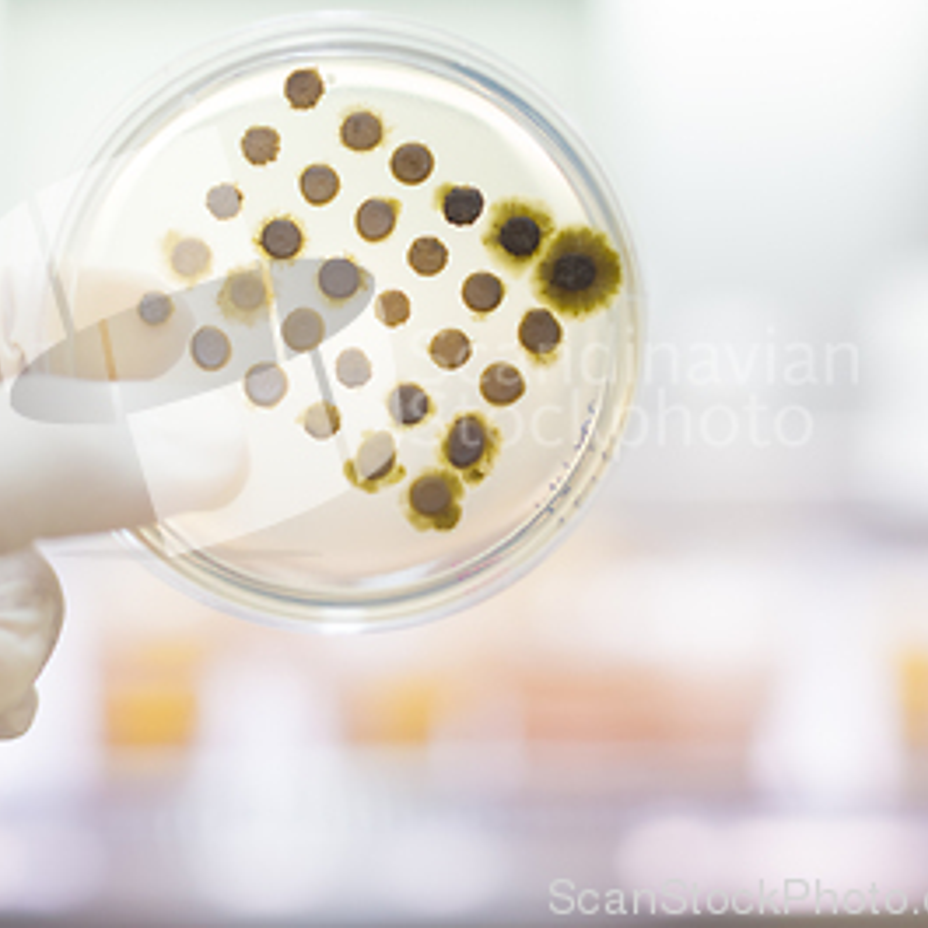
[INFO] grip width for the petri dish lid (mm): 90
[INFO] grip width for the petri dish rim (mm): 92
[INFO] the petri dish lid depth (from camera) (mm): 196
